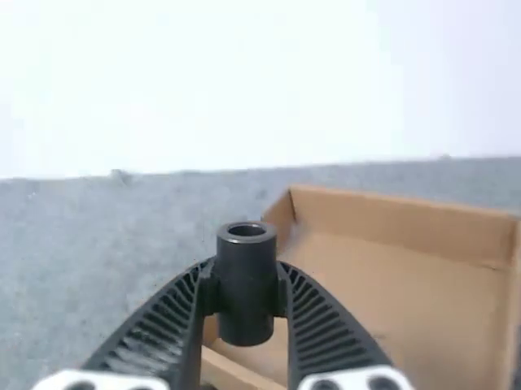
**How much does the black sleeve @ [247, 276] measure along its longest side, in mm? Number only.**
41

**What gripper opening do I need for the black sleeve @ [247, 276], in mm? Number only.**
18

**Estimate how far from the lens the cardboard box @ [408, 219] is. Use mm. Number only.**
272

